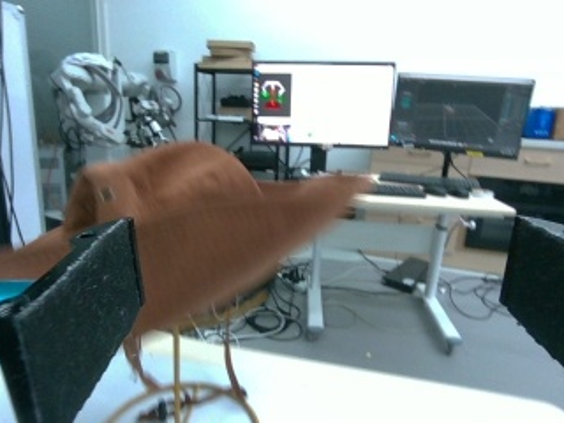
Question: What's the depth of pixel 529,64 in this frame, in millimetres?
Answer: 2505 mm

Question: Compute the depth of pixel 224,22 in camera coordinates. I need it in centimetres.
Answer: 299.2 cm

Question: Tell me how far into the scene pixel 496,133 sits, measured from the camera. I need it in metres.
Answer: 1.663 m

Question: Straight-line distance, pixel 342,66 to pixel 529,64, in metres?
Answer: 1.622 m

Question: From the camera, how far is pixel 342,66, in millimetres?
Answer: 1683 mm

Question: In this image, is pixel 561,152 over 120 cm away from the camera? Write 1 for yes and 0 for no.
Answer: 1

